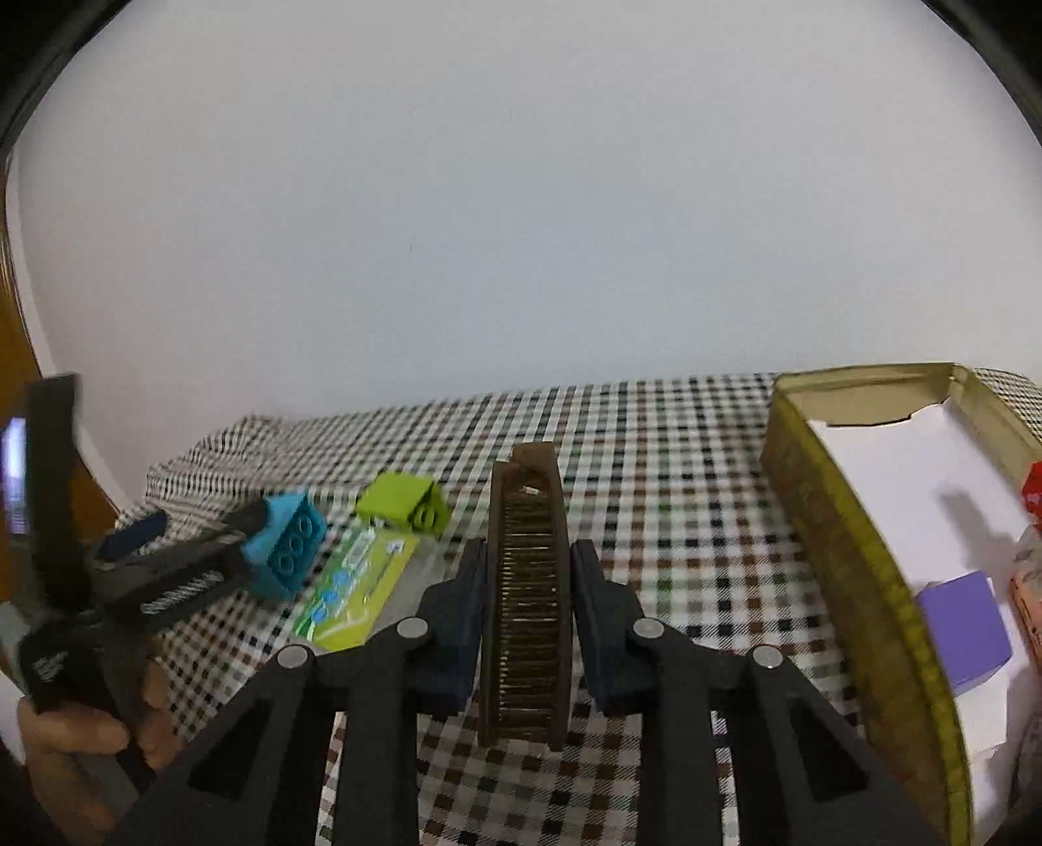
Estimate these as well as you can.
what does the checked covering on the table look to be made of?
It looks like woven fabric.
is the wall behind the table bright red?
No, it's a plain pale grey-white wall.
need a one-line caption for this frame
A black gripper holds a brown ridged object upright over a table with toy blocks and an open box.
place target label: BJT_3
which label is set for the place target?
The place target label is BJT_3.
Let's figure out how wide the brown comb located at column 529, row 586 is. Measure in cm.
around 2.2 cm
